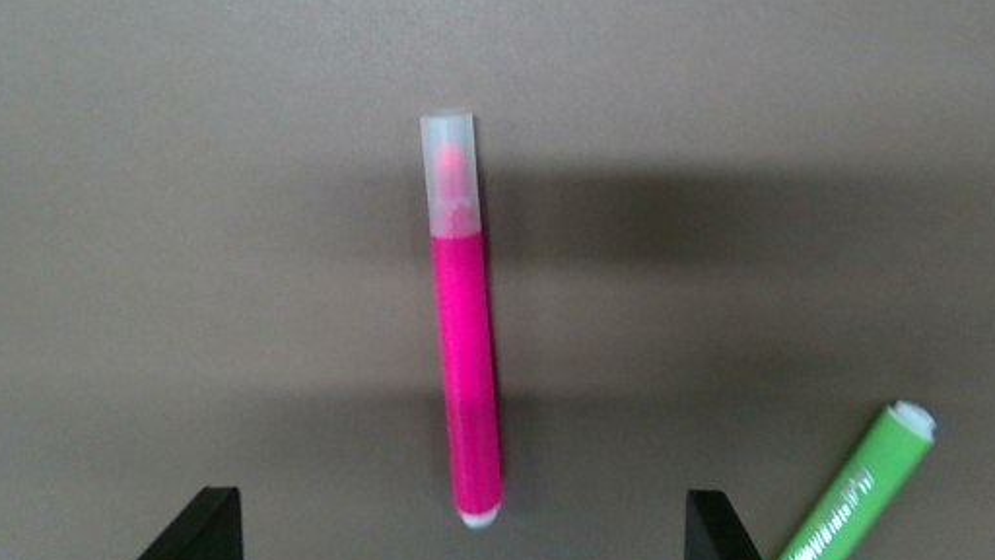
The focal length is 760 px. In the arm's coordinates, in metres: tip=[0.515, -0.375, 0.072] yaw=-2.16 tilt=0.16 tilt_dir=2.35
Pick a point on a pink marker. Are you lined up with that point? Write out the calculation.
Pink marker: pixel (469, 343)
Spot straight below the gripper: (487, 368)
Offset right in the picture ~ -0.005 m
Offset up in the picture ~ 0.009 m
Picture right, in the arm's axes = (cos(yaw), sin(yaw)) = (cos(-2.16), sin(-2.16)) = (-0.556, -0.831)
Picture up, in the arm's axes = (-sin(yaw), cos(yaw)) = (0.831, -0.556)
Move = offset right * picture right + offset up * picture up = -0.005 * (-0.556, -0.831) + 0.009 * (0.831, -0.556) = (0.010, -0.001) m
Goal = tip + move = (0.515, -0.375) + (0.010, -0.001) = (0.525, -0.376) m
Distance to move = sqrt(0.010**2 + (-0.001)**2) = 0.010 m
Lined up (within 0.02 m)? 0.010 < 0.02, so yes
